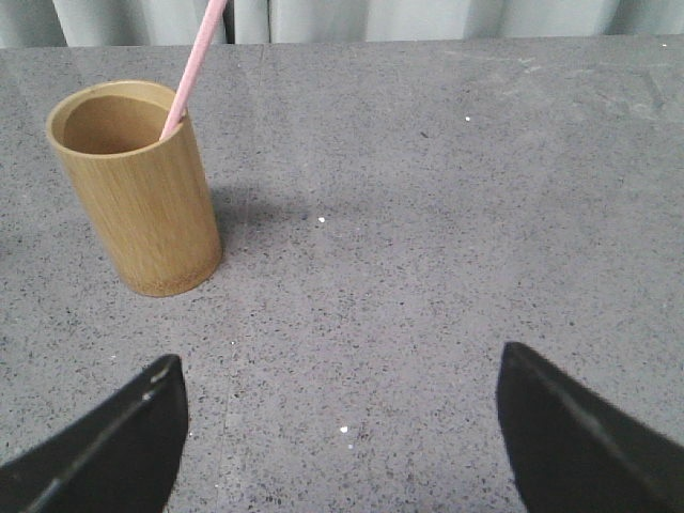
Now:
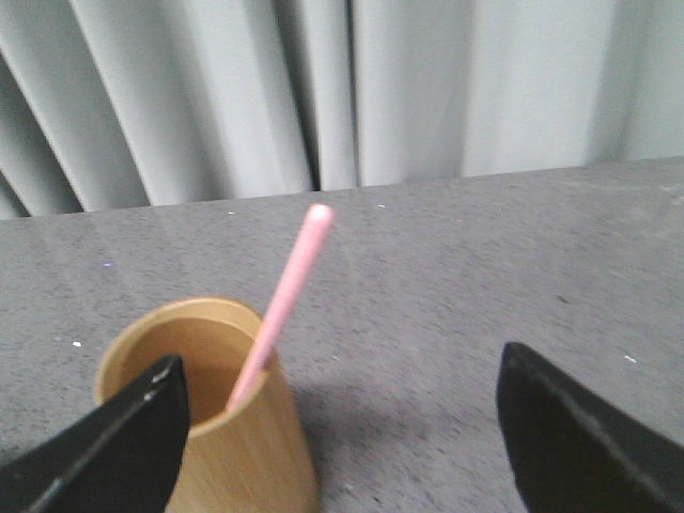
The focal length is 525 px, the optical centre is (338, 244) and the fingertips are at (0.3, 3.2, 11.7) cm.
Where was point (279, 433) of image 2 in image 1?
[192, 179]
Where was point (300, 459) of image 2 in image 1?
[209, 213]
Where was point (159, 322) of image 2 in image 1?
[93, 97]
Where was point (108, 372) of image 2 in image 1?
[54, 126]
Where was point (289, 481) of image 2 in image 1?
[199, 222]
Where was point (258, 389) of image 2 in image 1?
[176, 133]
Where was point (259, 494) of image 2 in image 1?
[175, 221]
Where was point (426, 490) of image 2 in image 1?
[303, 248]
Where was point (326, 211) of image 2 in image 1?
out of view
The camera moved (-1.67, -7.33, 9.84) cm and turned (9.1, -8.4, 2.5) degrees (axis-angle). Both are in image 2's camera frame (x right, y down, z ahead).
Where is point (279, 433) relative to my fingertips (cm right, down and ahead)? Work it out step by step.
In image 1: (192, 179)
Lens distortion: small
With the camera's turn undone = (192, 179) rotated by (-9.1, 8.4, -2.5) degrees = (272, 268)
Parallax in y = 268 - 433 = -165 px
Pixels from centre = 268 - 244 = 24 px
Depth = (focal length * move down - pixels from centre * move ahead) / parallax = (525 * (-7.33) - 24 * 9.84) / (-165) = (-3848.25 - 236.16) / (-165) = -4084.41 / (-165) = 24.8 cm
Right of the camera = (x - centre x) * depth / focal length = (279 - 338) * 24.8 / 525 = -2.8 cm
Down from the camera = (y - centre y) * depth / focal length = (433 - 244) * 24.8 / 525 = 8.9 cm
Offset = (right, down, depth) - fingertips = (-2.8, 8.9, 24.8) - (0.3, 3.2, 11.7) = (-3.1, 5.7, 13.1) cm
Between the fingers? no
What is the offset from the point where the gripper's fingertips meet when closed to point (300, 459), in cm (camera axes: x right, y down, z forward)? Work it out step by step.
In image 1: (209, 213)
Lens distortion: small
With the camera's turn undone = (209, 213) rotated by (-9.1, 8.4, -2.5) degrees = (289, 300)
Parallax in y = 300 - 459 = -159 px
Pixels from centre = 300 - 244 = 56 px
Depth = (focal length * move down - pixels from centre * move ahead) / parallax = (525 * (-7.33) - 56 * 9.84) / (-159) = (-3848.25 - 551.04) / (-159) = -4399.29 / (-159) = 27.7 cm
Right of the camera = (x - centre x) * depth / focal length = (300 - 338) * 27.7 / 525 = -2.0 cm
Down from the camera = (y - centre y) * depth / focal length = (459 - 244) * 27.7 / 525 = 11.3 cm
Offset = (right, down, depth) - fingertips = (-2.0, 11.3, 27.7) - (0.3, 3.2, 11.7) = (-2.3, 8.1, 16.0) cm
Between the fingers? no
